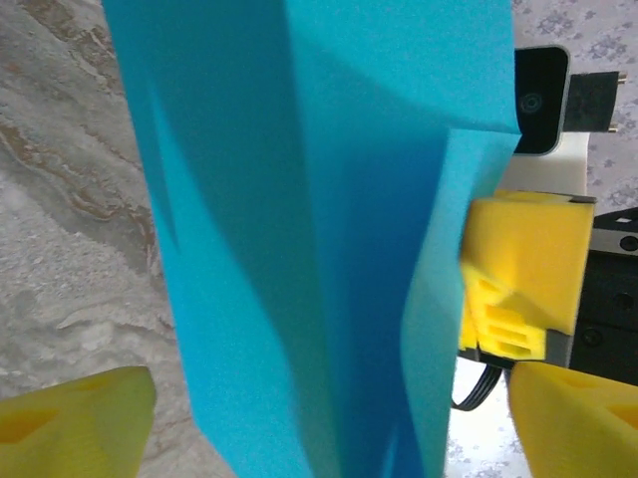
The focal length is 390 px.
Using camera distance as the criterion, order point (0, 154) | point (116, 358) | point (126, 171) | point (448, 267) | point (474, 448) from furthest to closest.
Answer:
1. point (474, 448)
2. point (126, 171)
3. point (116, 358)
4. point (0, 154)
5. point (448, 267)

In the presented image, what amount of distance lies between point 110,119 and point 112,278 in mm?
113

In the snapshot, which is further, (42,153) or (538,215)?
(42,153)

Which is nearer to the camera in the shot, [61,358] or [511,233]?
[511,233]

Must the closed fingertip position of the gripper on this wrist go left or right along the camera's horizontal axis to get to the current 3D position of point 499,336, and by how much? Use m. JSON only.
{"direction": "right", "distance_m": 0.051}

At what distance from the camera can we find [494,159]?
10.5cm

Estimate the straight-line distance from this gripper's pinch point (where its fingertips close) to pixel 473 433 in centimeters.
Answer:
68.6

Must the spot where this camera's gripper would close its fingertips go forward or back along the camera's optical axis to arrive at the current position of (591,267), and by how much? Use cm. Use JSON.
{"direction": "forward", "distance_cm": 5.3}

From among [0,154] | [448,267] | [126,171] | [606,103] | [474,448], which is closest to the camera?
[448,267]

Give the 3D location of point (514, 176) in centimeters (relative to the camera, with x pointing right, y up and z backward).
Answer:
(8.4, 2.8, -17.0)

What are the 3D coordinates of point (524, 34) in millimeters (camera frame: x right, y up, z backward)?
(324, 331, -623)

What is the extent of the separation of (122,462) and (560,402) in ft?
0.29

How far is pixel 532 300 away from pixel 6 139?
0.26m

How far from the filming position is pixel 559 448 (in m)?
0.07

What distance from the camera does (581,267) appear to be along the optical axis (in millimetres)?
96

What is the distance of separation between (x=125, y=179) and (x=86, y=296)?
0.09m

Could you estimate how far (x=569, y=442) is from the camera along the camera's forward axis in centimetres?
7.1

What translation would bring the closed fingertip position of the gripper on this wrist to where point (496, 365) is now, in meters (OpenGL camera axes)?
(0.064, -0.013, -0.054)

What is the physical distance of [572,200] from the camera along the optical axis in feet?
0.35

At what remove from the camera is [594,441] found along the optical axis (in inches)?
2.53

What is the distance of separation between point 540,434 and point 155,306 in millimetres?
274

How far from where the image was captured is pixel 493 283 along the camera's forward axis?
9.2 centimetres

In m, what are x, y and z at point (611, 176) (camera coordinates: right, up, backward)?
(0.434, 0.095, -0.583)

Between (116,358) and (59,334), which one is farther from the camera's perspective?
(116,358)

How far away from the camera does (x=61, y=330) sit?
22.2 centimetres

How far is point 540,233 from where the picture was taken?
9.3cm

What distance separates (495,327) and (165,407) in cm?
26.2
